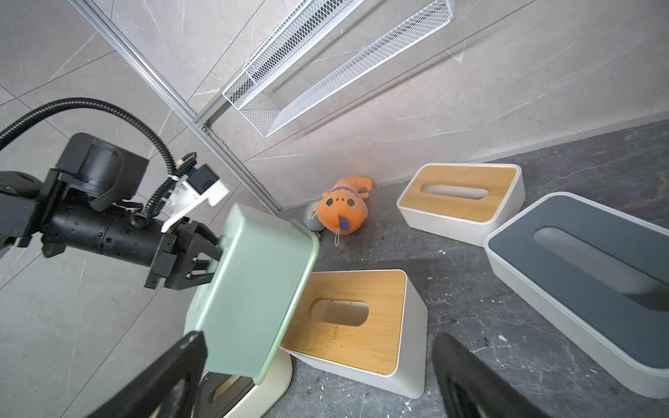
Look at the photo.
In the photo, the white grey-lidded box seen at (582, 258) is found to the right of the gripper.
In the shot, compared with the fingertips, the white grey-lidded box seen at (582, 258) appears higher.
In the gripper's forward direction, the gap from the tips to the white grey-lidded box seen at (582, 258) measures 15.0 cm.
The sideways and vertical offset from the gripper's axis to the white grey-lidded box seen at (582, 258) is 28.7 cm to the right and 7.4 cm down.
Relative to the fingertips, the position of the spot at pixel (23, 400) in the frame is lower.
